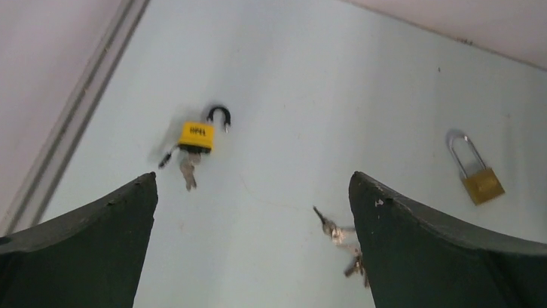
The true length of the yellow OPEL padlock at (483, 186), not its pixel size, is 12.1 cm.
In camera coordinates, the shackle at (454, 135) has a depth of 54.1 cm.
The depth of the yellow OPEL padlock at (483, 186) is 50.1 cm.
